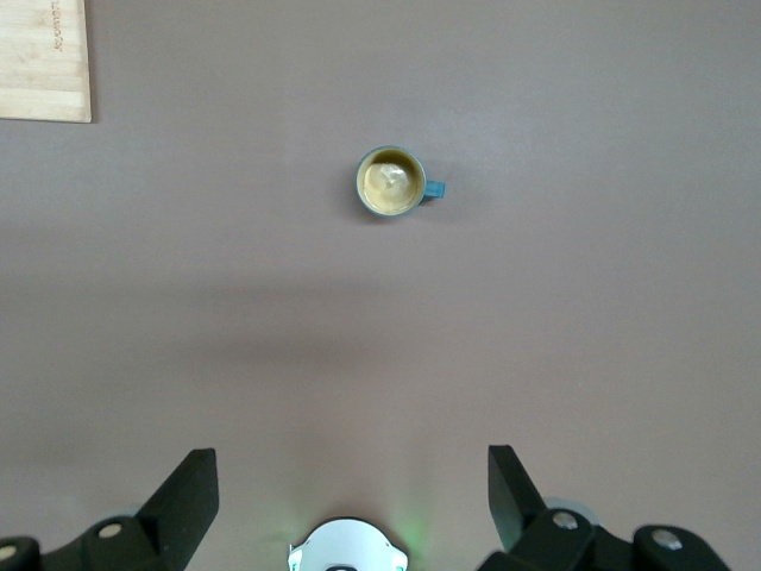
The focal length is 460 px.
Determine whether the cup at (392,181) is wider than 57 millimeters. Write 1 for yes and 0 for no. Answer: 1
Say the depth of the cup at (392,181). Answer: About 24.0 inches.
